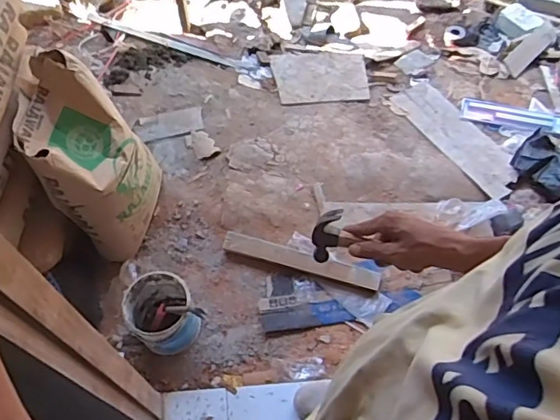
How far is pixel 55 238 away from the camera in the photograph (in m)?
1.557

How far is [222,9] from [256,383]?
62.17 inches

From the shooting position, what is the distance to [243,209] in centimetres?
169.7

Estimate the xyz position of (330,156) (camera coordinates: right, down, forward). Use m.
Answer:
(0.173, -0.184, 1.811)

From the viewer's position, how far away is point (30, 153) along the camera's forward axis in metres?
1.322

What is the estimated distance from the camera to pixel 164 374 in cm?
148.2

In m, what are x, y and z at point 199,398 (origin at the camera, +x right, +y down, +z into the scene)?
(-0.217, 0.505, 1.423)

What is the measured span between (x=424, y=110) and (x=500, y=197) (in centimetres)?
44.5

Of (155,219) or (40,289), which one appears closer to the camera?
(40,289)

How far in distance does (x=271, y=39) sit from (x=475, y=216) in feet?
3.693

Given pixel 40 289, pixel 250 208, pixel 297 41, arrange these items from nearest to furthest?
pixel 40 289 < pixel 250 208 < pixel 297 41

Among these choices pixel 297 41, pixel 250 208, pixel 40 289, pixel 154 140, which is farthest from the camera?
pixel 297 41

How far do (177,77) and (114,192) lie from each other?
0.730 m

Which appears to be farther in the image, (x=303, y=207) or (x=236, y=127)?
(x=236, y=127)

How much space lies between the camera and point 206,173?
1825mm

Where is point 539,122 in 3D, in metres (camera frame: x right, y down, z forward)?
(0.908, -0.305, 1.858)

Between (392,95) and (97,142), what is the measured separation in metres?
1.105

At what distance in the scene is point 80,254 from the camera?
5.334 ft

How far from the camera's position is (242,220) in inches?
66.80

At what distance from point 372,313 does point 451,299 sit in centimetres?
118.2

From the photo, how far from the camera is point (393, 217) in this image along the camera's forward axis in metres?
0.678

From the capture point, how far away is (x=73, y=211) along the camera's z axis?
1.450m

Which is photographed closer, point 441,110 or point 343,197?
point 343,197
